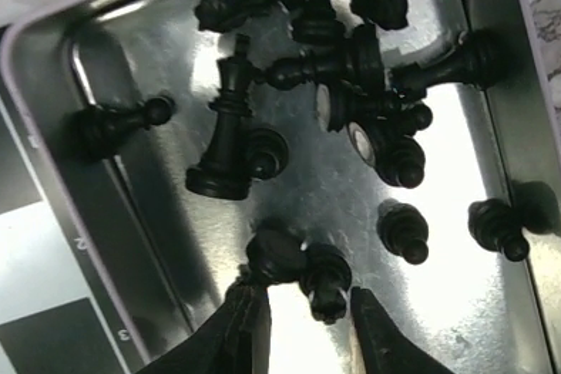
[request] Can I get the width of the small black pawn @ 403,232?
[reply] I'd say 16mm.
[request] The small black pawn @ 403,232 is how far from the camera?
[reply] About 195mm from the camera.
